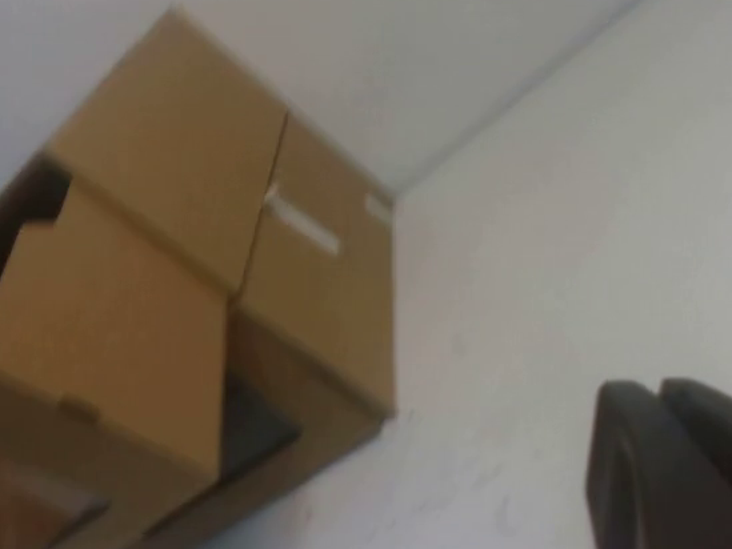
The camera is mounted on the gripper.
**Question:** Please compute the straight-line distance between the point at (275, 373) and the point at (420, 425).
(A) 17.5 cm (B) 10.0 cm
**Answer:** (B)

**Question:** Distance of the point at (275, 373) from the lens?
(A) 23.9 cm (B) 10.9 cm (C) 52.4 cm (D) 114.6 cm
**Answer:** (C)

**Question:** What's the straight distance from the point at (471, 129) over to the point at (326, 313)?
(A) 28.4 cm (B) 16.0 cm
**Answer:** (A)

**Question:** Could you tell me how far apart the point at (650, 155) and the point at (322, 421) really are?
(A) 12.3 cm (B) 8.2 cm (C) 28.0 cm (D) 18.6 cm
**Answer:** (C)

